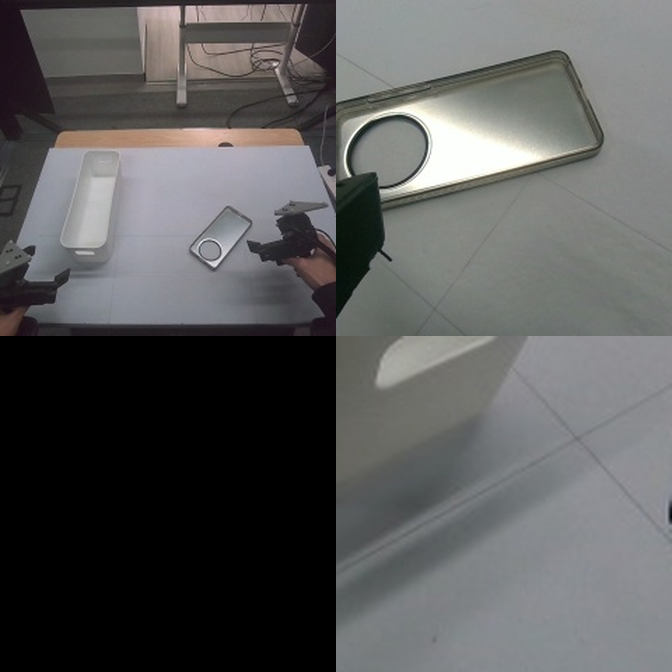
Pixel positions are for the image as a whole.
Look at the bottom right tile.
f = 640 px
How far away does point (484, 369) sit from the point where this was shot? 18.9 cm.
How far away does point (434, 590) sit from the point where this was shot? 19.4 cm.
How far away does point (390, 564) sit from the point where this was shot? 19.4 cm.
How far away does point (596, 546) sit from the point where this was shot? 21.5 cm.
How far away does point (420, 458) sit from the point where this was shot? 21.3 cm.
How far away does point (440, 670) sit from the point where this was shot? 18.4 cm.
